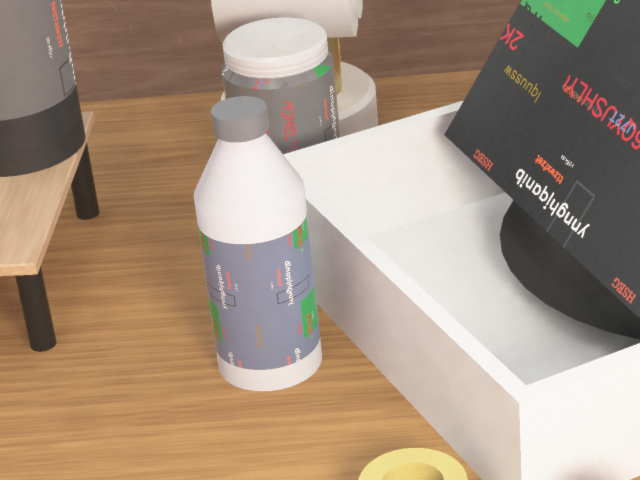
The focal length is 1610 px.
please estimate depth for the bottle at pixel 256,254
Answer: 88.2 cm
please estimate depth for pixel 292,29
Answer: 107.3 cm
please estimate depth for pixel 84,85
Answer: 154.6 cm
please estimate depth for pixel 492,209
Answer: 107.8 cm
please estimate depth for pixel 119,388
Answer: 94.4 cm
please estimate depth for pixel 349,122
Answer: 115.7 cm
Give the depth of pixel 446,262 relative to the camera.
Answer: 102.5 cm
